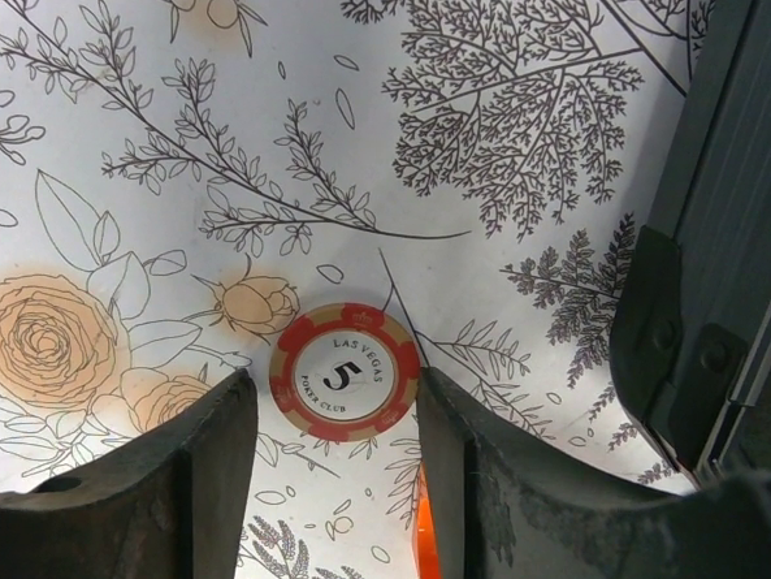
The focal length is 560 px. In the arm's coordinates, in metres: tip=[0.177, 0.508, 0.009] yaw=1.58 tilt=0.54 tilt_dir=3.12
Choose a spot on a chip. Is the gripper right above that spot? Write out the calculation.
Chip: at (343, 366)
Going straight down, the gripper lands at: (336, 378)
Error right in the image: about 0.002 m
Error up in the image: about 0.004 m
Image right, in the arm's axes = (cos(yaw), sin(yaw)) = (cos(1.58), sin(1.58)) = (-0.009, 1.000)
Image up, in the arm's axes = (-sin(yaw), cos(yaw)) = (-1.000, -0.009)
Move = error right * image right + error up * image up = 0.002 * (-0.009, 1.000) + 0.004 * (-1.000, -0.009) = (-0.004, 0.002) m
Target = tip + move = (0.177, 0.508) + (-0.004, 0.002) = (0.173, 0.510) m
Distance to move = sqrt((-0.004)^2 + 0.002^2) = 0.004 m
Lined up (within 0.02 m)? 0.004 < 0.02, so yes
